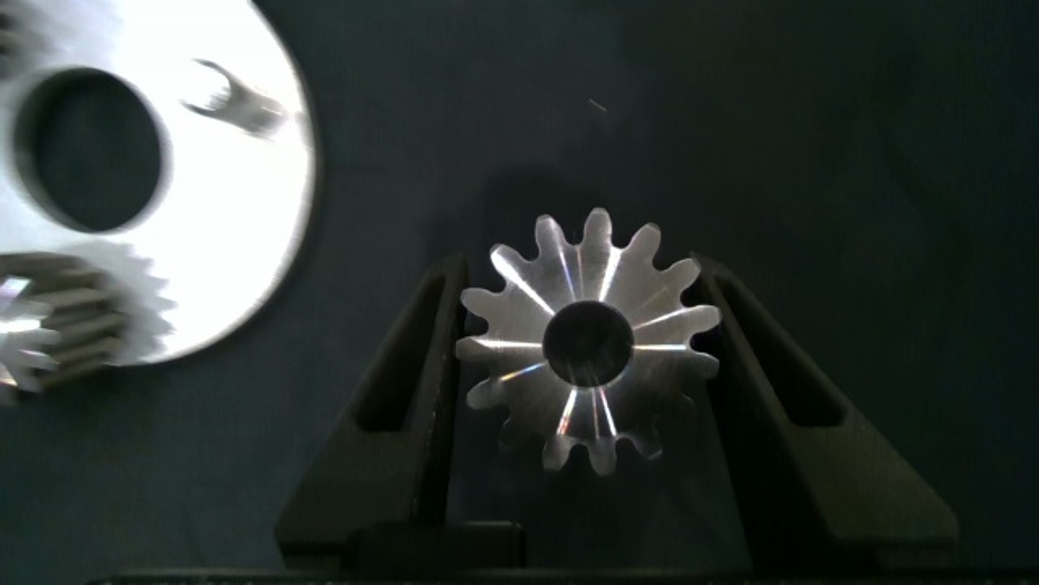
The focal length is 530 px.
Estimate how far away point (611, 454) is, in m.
0.093
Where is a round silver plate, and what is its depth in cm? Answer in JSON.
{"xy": [215, 234], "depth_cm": 16.8}
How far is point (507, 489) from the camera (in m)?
0.186
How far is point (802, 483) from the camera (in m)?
0.069
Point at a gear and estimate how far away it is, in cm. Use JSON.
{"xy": [582, 348], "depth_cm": 9.4}
